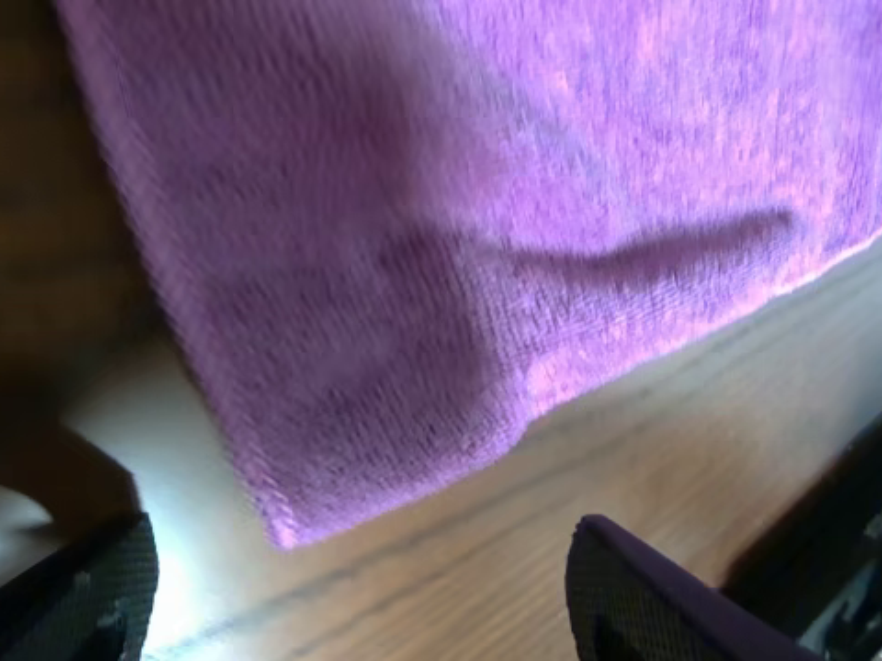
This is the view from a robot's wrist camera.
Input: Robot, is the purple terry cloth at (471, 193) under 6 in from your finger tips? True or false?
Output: true
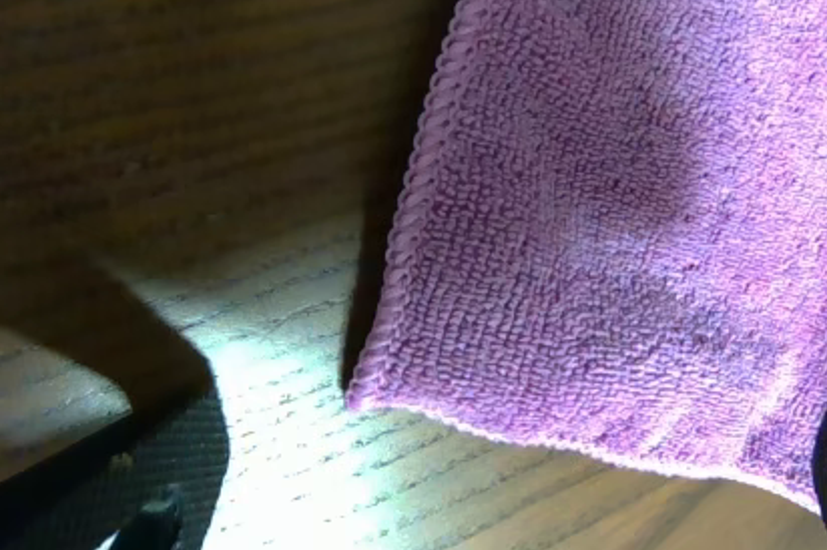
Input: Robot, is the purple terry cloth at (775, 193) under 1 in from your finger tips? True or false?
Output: false
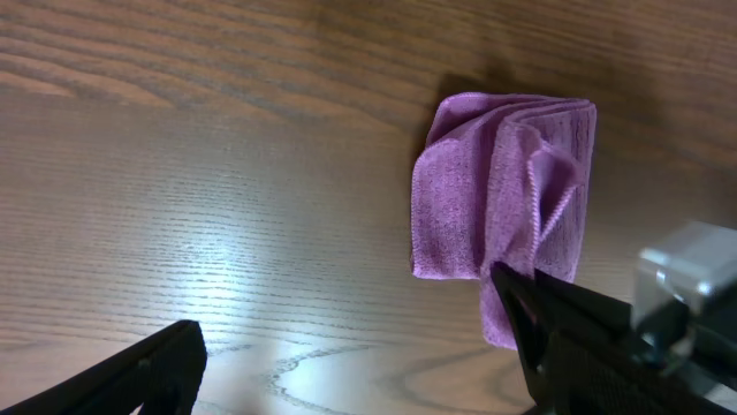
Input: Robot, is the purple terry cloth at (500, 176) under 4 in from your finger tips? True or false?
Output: false
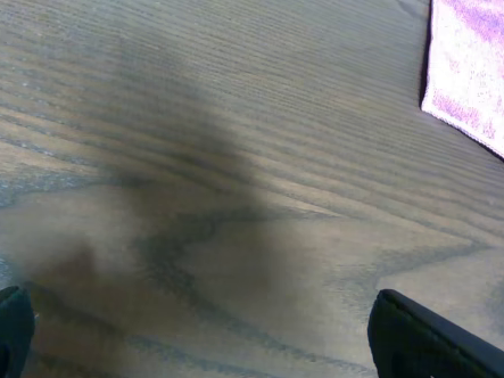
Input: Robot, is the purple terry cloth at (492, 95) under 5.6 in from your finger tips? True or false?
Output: false
